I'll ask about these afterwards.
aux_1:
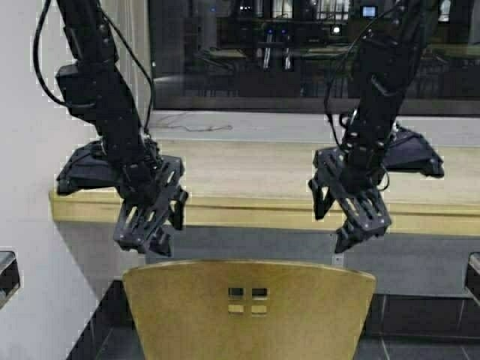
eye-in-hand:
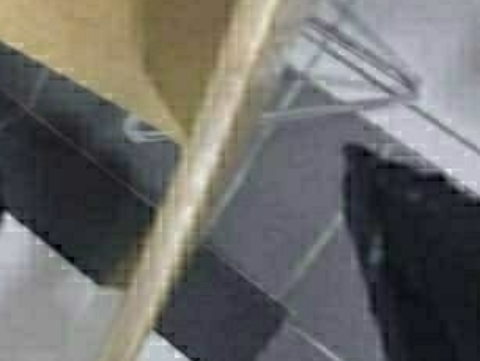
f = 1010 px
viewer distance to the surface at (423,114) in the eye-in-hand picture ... 41.5 inches
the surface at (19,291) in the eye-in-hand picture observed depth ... 41.5 inches
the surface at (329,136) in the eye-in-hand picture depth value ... 43.5 inches
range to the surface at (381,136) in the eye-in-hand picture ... 42.7 inches
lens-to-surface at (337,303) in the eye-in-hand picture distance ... 46.3 inches
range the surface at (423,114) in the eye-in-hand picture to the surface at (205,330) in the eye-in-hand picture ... 13.3 inches
